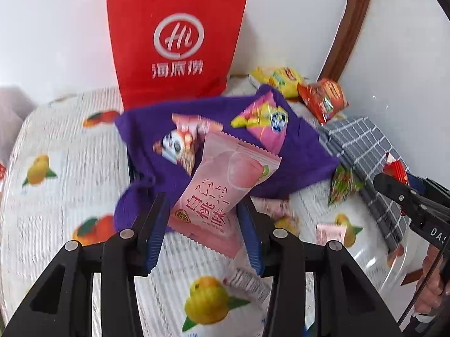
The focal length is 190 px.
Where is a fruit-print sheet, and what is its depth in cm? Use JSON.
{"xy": [50, 181], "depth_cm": 24.6}
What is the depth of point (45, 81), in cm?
33.6
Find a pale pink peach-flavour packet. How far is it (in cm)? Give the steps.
Pixel: (224, 181)
Edge pixels: (199, 243), (246, 141)
Size in the image = √((246 − 199)² + (243 − 141)²) = 112 px
Physical size ≈ 7.3 cm
Distance = focal length × physical size / size in the image = 190 × 7.3 / 112 = 12.4 cm
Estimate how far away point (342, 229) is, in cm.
22.0
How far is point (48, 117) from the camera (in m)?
0.341
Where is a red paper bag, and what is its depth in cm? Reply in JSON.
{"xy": [174, 35], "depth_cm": 27.0}
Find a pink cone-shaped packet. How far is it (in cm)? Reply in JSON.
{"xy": [265, 125], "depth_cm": 32.0}
